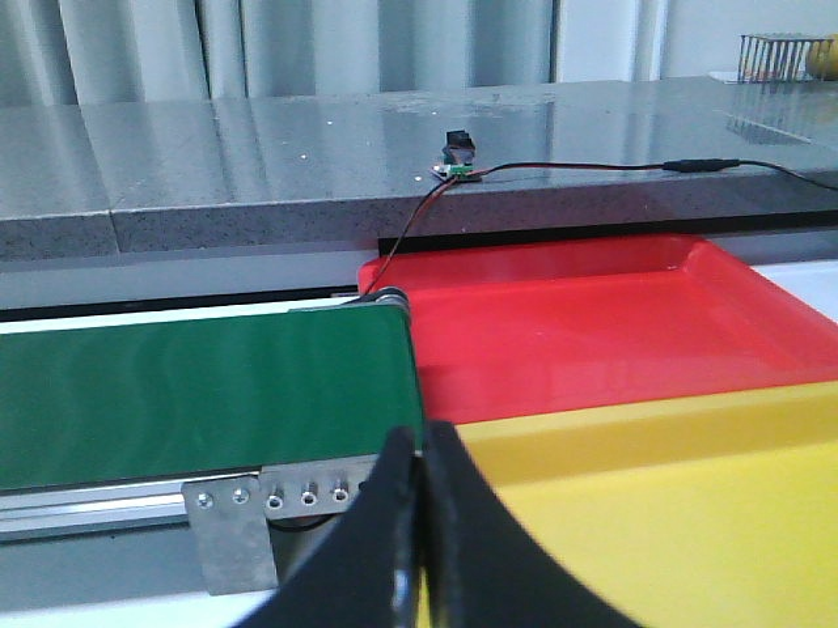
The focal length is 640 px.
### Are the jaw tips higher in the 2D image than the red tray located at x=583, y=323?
no

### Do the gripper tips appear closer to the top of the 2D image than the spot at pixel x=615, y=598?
yes

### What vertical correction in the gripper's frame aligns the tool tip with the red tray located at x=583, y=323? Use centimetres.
down 13.5 centimetres

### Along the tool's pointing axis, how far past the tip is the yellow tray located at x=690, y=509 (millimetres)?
~188 millimetres

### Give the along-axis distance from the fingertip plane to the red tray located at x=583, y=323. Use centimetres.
~39.6 centimetres

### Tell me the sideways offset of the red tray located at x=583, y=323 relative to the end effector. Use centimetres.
right 13.3 centimetres

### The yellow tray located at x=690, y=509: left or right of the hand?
right

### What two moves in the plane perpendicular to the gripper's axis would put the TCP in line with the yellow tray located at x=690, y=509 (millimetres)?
right 142 millimetres, down 155 millimetres

